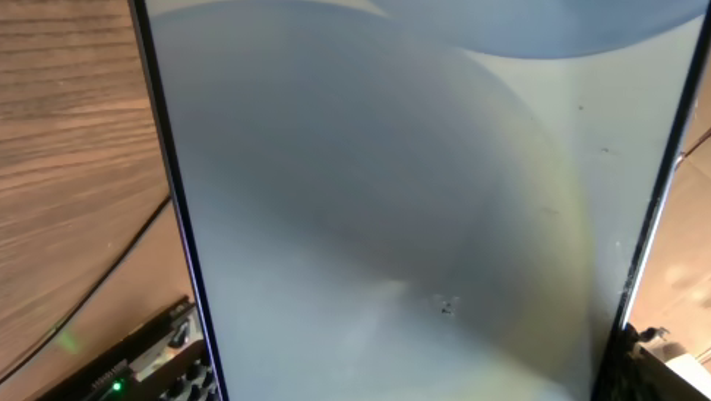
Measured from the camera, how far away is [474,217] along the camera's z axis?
71 mm

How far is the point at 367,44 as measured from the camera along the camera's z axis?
61 millimetres

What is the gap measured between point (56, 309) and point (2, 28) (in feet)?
0.846

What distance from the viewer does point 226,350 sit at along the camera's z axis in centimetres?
8.6

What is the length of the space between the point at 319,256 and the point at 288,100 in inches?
0.99

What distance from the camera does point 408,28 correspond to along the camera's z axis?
0.195 ft

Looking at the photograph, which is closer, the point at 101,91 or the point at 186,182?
the point at 186,182

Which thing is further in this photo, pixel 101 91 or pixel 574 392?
pixel 101 91

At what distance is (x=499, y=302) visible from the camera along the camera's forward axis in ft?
0.254

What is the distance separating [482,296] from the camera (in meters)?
0.077

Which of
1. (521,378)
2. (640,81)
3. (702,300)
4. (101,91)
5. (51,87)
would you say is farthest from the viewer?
(702,300)

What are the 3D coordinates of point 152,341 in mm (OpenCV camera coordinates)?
(-242, 169, 590)

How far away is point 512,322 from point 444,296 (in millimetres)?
13

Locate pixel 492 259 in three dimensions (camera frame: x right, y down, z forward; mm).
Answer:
(22, 9, 74)

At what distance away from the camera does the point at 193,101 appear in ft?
0.216

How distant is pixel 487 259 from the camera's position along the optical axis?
0.243ft

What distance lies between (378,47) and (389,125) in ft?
0.035

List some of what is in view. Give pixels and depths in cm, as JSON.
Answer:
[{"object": "phone", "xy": [420, 196], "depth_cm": 7.0}]
